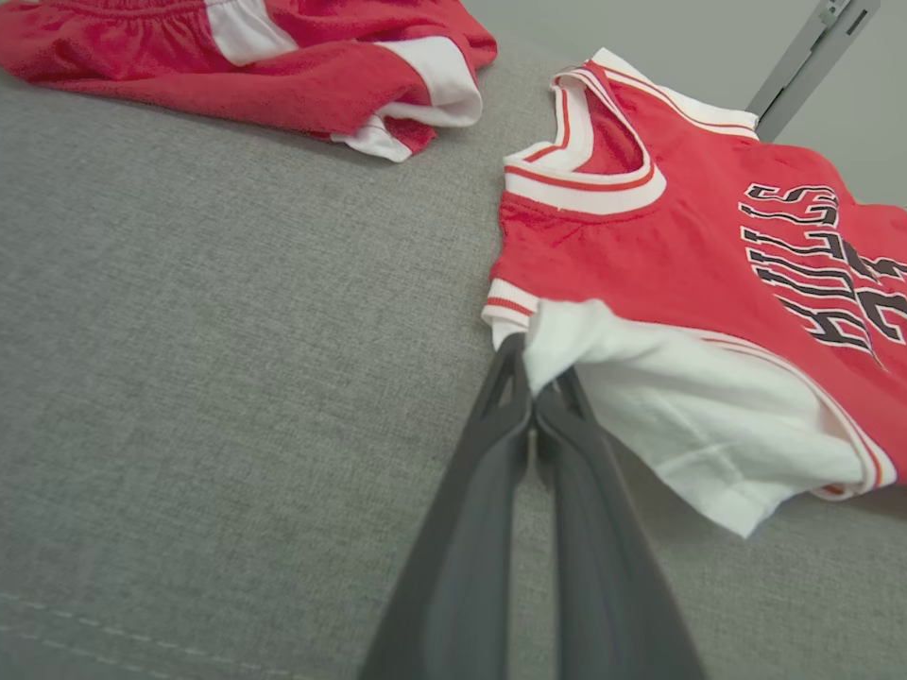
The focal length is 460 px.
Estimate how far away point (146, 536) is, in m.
0.113
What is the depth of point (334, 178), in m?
0.189
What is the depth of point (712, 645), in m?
0.142
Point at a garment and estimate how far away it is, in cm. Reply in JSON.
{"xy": [351, 72], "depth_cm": 18.2}
